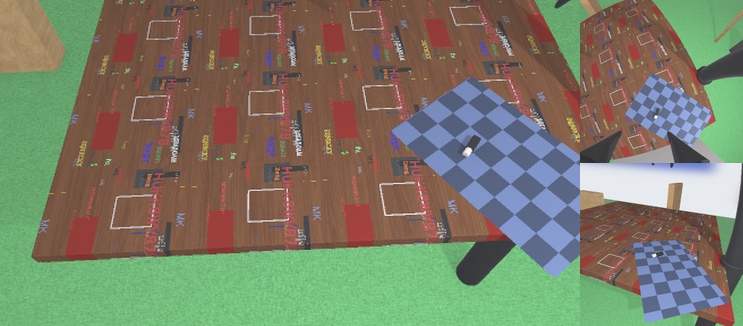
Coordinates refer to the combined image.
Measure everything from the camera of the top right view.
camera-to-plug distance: 16.8 inches
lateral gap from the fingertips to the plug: right 1.4 inches
